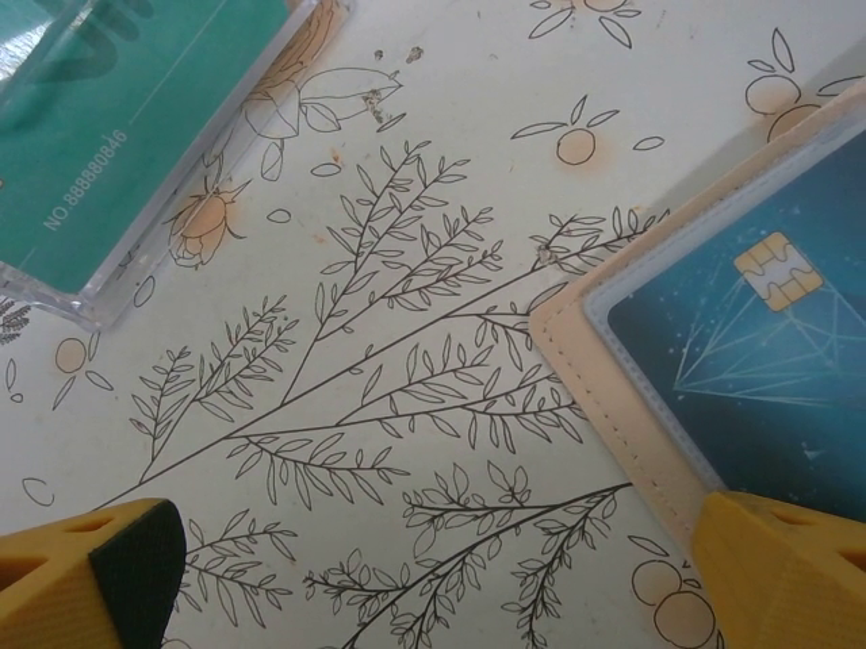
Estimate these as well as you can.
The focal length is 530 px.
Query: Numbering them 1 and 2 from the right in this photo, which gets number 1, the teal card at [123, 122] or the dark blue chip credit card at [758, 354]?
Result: the dark blue chip credit card
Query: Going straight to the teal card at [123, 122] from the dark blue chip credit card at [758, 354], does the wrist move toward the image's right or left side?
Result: left
